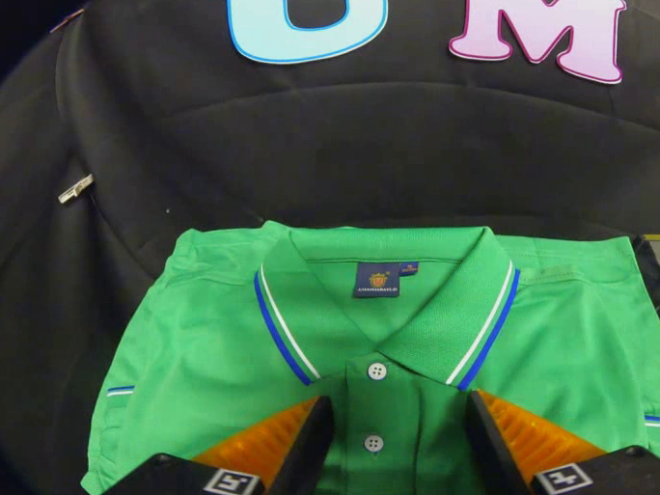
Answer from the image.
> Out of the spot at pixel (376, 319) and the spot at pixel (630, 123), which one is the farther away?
The spot at pixel (630, 123)
